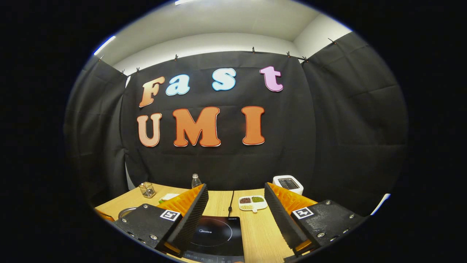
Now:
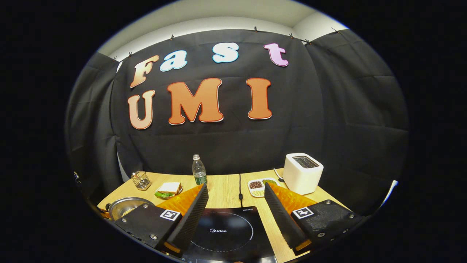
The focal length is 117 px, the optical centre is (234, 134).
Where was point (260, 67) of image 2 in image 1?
[255, 93]
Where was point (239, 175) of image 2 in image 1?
[233, 192]
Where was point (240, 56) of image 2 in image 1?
[237, 83]
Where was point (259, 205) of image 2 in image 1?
[244, 216]
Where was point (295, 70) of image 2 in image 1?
[290, 93]
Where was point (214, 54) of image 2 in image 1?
[214, 81]
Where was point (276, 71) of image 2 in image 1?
[271, 96]
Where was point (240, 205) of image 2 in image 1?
[228, 215]
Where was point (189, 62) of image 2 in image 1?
[191, 88]
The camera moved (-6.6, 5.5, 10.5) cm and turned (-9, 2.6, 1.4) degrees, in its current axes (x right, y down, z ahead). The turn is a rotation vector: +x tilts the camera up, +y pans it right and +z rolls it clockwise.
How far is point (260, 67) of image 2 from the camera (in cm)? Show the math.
Same point in image 1: (255, 93)
Lens distortion: too large to triangulate
Depth ≈ 66.8 cm
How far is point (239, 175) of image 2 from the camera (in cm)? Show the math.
Same point in image 1: (233, 192)
Lens distortion: too large to triangulate
Depth ≈ 65.7 cm
